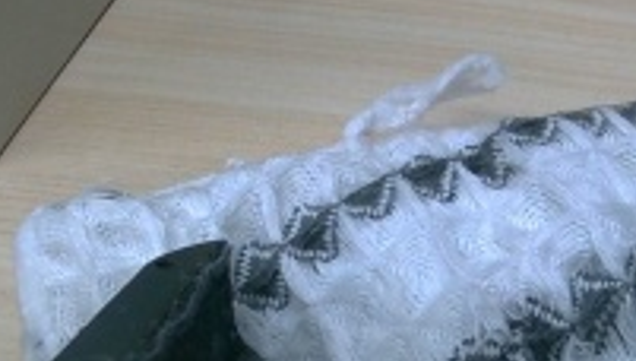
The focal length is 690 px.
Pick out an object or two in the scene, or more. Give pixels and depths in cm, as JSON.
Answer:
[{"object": "cloth", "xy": [488, 226], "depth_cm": 8.4}]

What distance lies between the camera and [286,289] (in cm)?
8.4

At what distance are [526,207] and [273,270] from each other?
33 mm

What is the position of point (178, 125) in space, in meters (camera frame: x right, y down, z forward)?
(-0.032, -0.013, 0.169)

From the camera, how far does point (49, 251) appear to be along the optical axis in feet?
0.32

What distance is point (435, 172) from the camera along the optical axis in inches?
3.58

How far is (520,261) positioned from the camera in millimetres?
81

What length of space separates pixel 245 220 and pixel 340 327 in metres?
0.02

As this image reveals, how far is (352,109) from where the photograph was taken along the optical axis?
0.539 feet

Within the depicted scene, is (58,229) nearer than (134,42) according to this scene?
Yes

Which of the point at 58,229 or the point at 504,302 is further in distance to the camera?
the point at 58,229

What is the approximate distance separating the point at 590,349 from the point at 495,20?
4.71 inches

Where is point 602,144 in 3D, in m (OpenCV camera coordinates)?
(0.039, -0.005, 0.092)

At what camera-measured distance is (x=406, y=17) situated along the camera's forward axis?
0.18m

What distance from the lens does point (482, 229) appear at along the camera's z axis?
0.08m

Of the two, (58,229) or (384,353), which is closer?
(384,353)

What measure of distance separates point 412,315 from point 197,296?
2.4cm

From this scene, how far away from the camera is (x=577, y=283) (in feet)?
0.26
